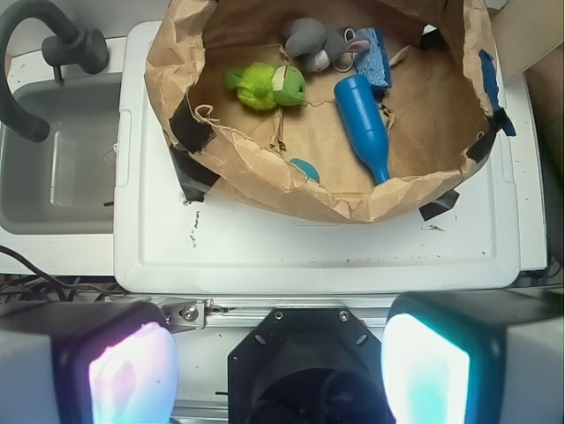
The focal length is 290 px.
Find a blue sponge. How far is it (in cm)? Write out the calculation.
Pixel: (372, 55)
Endpoints: (354, 66), (388, 57)
Span in pixels = √((388 − 354)² + (66 − 57)²) = 35 px
Physical span ≈ 3.1 cm
Distance from the camera = focal length × physical span ÷ span in pixels = 290 × 3.1 ÷ 35 = 25.7 cm
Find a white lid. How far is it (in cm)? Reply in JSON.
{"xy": [308, 252], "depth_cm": 27.5}
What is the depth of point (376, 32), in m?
0.267
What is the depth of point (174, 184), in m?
0.285
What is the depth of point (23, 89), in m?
0.325
